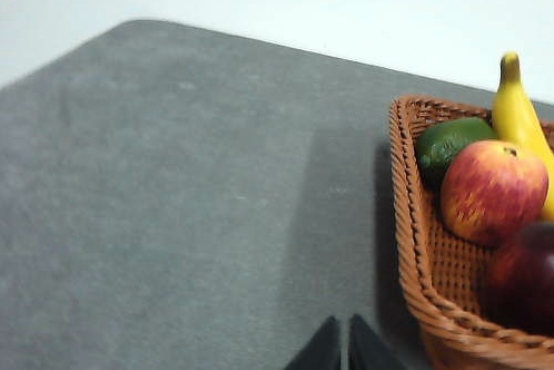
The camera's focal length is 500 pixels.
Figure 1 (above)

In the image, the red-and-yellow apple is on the right.
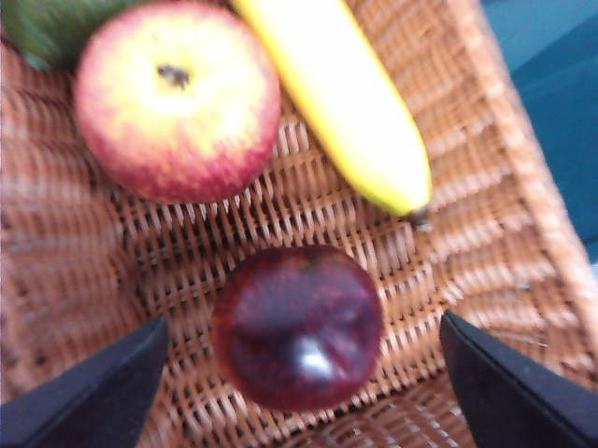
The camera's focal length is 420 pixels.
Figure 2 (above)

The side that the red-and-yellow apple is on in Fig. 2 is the left.
